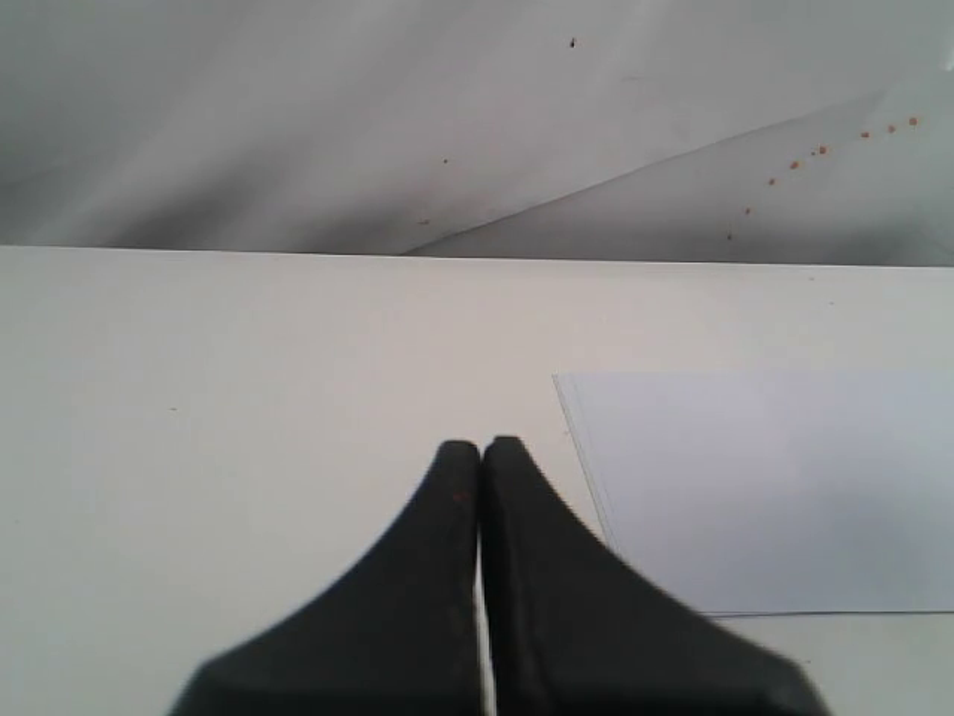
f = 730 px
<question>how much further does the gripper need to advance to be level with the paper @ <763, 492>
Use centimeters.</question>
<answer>27.5 centimeters</answer>
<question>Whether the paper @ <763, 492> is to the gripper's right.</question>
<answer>yes</answer>
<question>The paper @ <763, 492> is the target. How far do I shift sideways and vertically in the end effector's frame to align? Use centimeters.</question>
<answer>right by 17.0 centimeters, down by 17.5 centimeters</answer>
